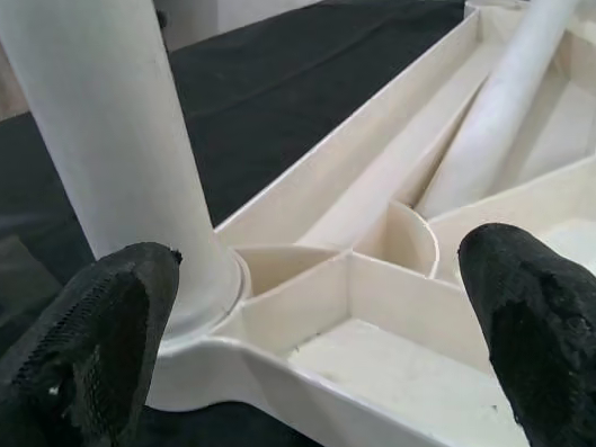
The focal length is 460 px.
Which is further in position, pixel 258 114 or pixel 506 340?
pixel 258 114

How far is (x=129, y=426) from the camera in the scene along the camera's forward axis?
2.84 inches

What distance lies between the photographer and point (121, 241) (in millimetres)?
130

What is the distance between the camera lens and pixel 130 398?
0.241 ft

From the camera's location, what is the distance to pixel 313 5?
77.3cm

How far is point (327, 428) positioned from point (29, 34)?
0.136m

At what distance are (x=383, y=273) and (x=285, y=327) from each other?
0.042m

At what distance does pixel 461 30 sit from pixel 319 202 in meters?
0.263

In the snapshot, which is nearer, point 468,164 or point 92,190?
point 92,190

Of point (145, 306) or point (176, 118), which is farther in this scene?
point (176, 118)

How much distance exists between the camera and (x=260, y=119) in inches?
14.81

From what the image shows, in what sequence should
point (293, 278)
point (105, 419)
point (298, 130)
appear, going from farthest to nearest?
point (298, 130) > point (293, 278) > point (105, 419)

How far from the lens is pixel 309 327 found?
0.574 ft

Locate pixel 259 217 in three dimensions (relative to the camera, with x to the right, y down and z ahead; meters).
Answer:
(-0.016, -0.002, 0.194)

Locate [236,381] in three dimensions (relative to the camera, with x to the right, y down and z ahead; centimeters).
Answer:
(-2.1, 5.4, 15.8)

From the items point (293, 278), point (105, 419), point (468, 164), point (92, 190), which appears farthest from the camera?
point (468, 164)

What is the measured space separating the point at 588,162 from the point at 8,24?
23.7 cm

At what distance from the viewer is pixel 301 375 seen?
0.453 feet

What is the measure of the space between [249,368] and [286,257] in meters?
0.048

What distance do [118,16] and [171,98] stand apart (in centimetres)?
2.6

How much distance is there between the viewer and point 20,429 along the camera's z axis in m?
0.057

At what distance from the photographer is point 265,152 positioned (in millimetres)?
326

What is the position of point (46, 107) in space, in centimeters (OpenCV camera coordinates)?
(-6.4, -3.0, 11.2)
